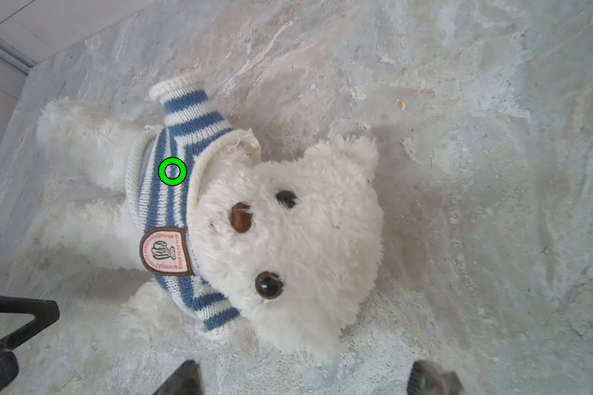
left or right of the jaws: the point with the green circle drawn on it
left
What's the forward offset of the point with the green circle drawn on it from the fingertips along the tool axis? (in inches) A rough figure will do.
5
